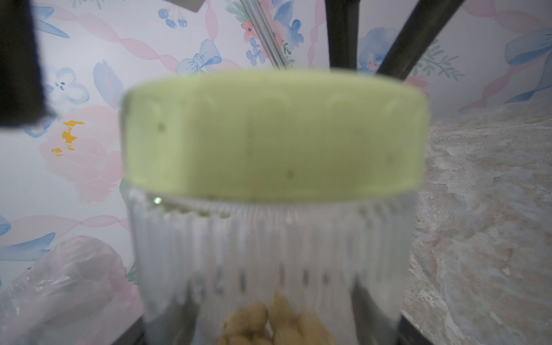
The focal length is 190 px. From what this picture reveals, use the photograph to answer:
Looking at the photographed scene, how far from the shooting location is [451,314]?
21.8 cm

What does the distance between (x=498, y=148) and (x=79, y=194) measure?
0.773 m

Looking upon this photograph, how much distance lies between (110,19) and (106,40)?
4.4 centimetres

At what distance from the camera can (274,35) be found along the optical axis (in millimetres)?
621

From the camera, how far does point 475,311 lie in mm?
210

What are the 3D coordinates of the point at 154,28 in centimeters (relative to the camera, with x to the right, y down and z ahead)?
(-28.1, -32.9, 45.9)

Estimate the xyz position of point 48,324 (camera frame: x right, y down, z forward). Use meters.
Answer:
(-0.115, 0.071, 0.099)

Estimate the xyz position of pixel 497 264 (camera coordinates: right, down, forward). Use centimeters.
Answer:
(26.4, 9.8, 22.6)

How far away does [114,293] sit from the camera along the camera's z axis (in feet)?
0.452

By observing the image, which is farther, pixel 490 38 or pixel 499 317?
pixel 490 38

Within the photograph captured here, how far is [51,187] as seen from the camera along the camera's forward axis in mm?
367

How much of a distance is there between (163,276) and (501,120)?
54.9cm

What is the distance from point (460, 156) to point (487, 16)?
0.243 metres

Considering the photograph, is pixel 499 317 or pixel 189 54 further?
pixel 189 54

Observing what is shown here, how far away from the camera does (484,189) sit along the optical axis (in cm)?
28.8

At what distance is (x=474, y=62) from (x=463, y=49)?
3.5 centimetres

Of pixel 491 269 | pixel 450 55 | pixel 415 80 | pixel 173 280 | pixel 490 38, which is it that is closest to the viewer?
pixel 173 280

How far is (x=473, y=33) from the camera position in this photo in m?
0.373

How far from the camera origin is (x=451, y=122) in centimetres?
40.5

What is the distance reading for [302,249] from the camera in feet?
0.255

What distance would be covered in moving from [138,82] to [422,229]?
62.2cm

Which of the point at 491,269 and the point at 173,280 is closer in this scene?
the point at 173,280

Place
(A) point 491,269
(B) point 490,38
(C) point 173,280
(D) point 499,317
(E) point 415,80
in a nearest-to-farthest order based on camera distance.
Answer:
(C) point 173,280 < (D) point 499,317 < (A) point 491,269 < (B) point 490,38 < (E) point 415,80
